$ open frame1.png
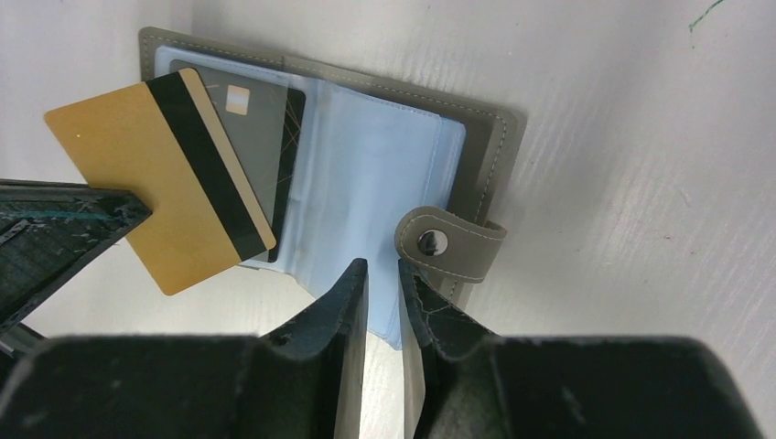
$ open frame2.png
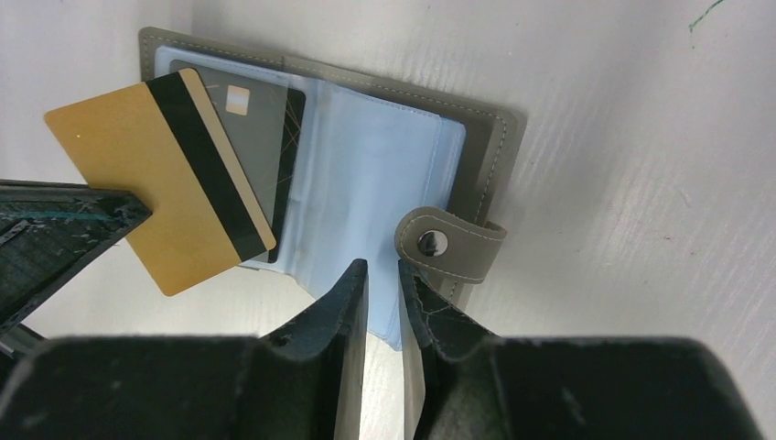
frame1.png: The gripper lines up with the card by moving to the left.
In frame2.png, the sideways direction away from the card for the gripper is right.
